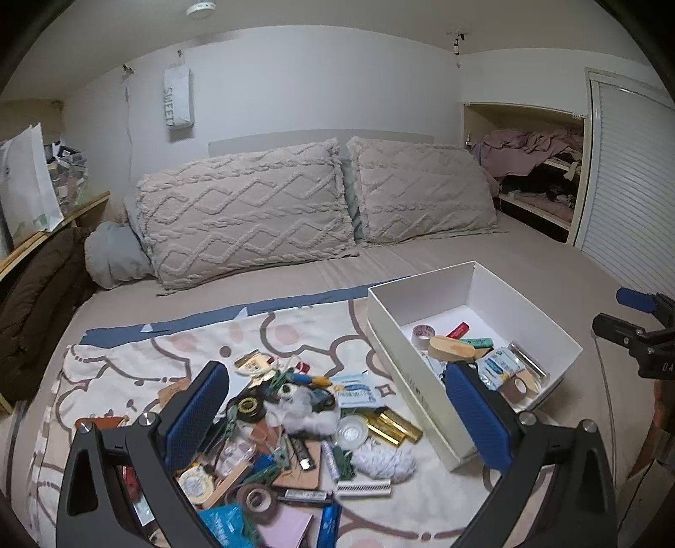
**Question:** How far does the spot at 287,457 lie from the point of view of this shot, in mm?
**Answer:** 279 mm

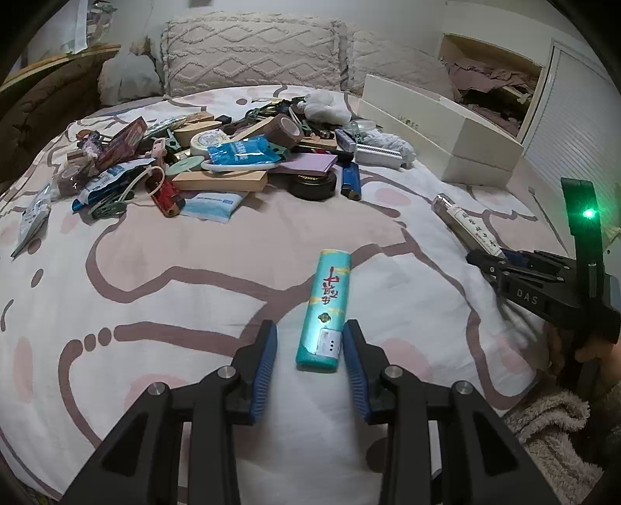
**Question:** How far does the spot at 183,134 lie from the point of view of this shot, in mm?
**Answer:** 247 mm

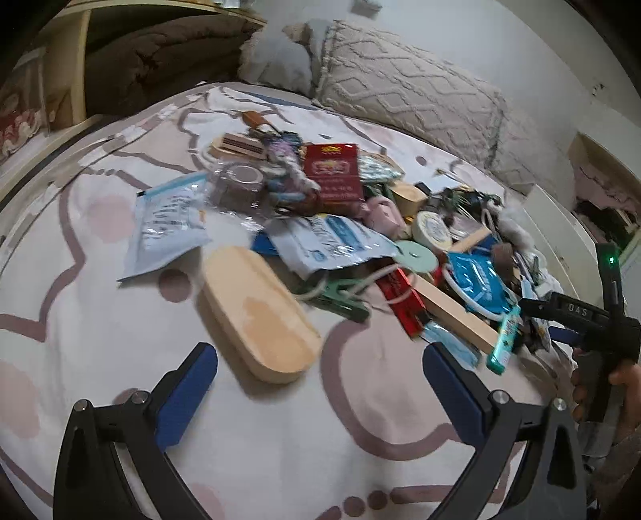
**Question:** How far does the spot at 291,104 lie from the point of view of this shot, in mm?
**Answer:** 441 mm

